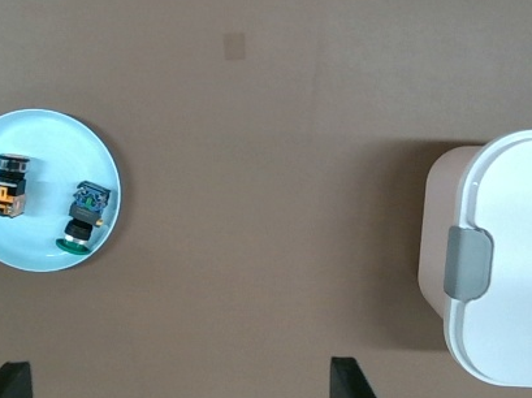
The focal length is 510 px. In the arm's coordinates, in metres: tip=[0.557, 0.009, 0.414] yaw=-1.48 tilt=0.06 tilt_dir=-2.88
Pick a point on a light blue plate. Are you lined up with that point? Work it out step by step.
Light blue plate: pixel (65, 152)
Where the gripper would land: (203, 180)
Offset right in the picture ≈ -0.156 m
Offset up in the picture ≈ 0.035 m
Picture right, in the arm's axes = (cos(yaw), sin(yaw)) = (cos(-1.48), sin(-1.48)) = (0.091, -0.996)
Picture up, in the arm's axes = (-sin(yaw), cos(yaw)) = (0.996, 0.091)
Move = offset right × picture right + offset up × picture up = -0.156 × (0.091, -0.996) + 0.035 × (0.996, 0.091) = (0.021, 0.159) m
New position = tip + move = (0.557, 0.009) + (0.021, 0.159) = (0.578, 0.168) m
Distance to move = √(0.021² + 0.159²) = 0.160 m
Lined up (within 0.02 m)? 0.160 ≥ 0.02, so no
